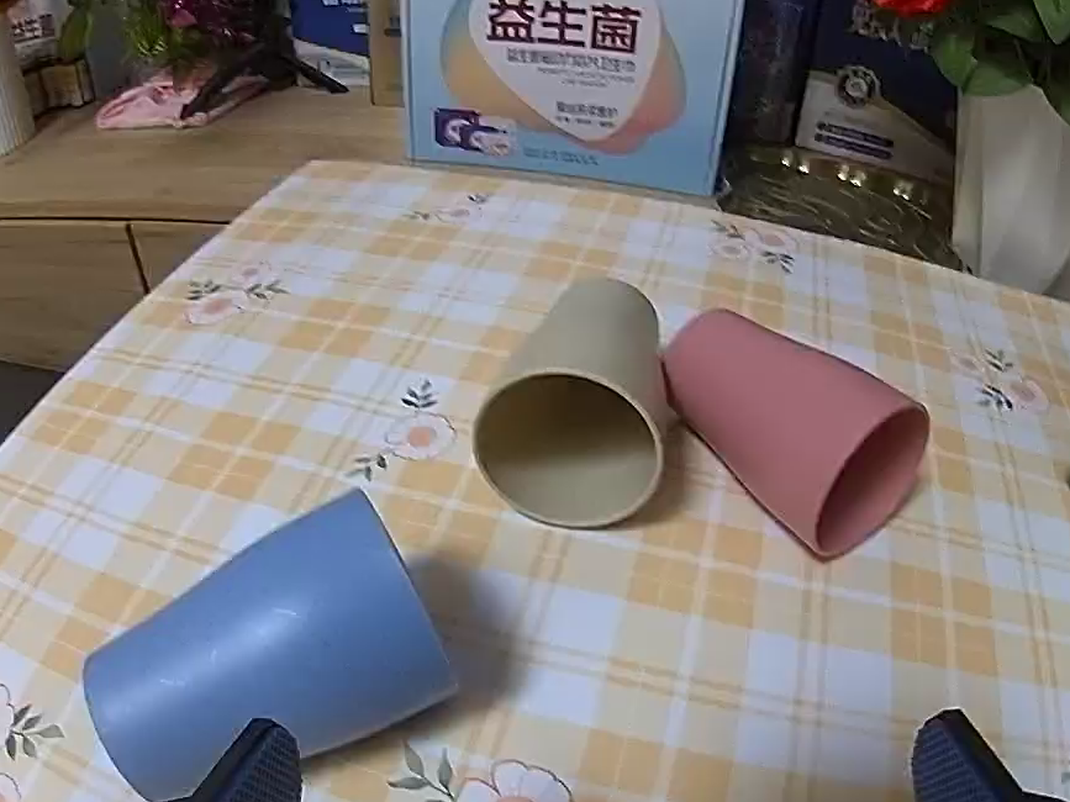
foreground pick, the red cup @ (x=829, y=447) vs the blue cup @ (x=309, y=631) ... the blue cup
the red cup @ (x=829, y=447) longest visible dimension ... 12.1 centimeters
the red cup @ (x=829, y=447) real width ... 6.2 centimeters
